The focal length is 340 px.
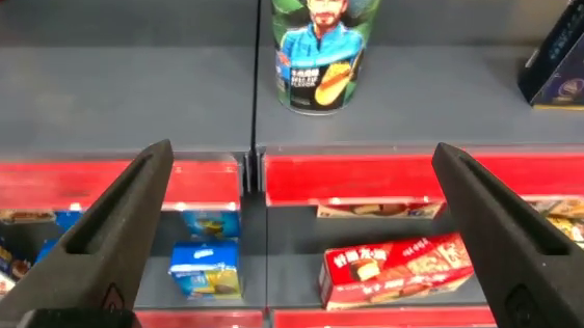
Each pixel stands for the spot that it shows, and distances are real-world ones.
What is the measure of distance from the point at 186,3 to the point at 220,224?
348mm

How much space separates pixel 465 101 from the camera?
286mm

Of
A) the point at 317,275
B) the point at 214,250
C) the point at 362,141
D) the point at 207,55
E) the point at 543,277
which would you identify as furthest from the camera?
the point at 317,275

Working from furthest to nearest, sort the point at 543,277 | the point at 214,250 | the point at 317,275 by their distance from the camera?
the point at 317,275 > the point at 214,250 > the point at 543,277

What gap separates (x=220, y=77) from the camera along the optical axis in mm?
304

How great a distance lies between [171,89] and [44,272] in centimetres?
24.7

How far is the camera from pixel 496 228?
90 mm

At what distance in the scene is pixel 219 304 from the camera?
549mm

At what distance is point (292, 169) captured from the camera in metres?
0.251

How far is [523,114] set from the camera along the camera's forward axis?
277mm

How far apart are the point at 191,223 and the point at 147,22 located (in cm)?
33.7

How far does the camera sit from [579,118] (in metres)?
0.274

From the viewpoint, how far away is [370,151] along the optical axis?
0.829ft

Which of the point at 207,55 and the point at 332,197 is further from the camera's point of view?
the point at 207,55

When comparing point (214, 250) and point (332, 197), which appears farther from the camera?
point (214, 250)

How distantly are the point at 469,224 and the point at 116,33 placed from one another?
368 mm

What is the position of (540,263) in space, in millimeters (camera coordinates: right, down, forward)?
(55, 22, 76)

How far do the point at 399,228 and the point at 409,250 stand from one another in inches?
5.43

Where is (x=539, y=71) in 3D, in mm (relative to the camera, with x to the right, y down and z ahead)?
(195, -74, 272)

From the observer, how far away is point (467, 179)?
10.4 cm

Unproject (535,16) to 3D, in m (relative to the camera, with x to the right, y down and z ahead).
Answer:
(0.259, -0.158, 0.366)

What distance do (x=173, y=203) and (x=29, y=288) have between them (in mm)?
198

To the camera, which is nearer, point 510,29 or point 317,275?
point 510,29
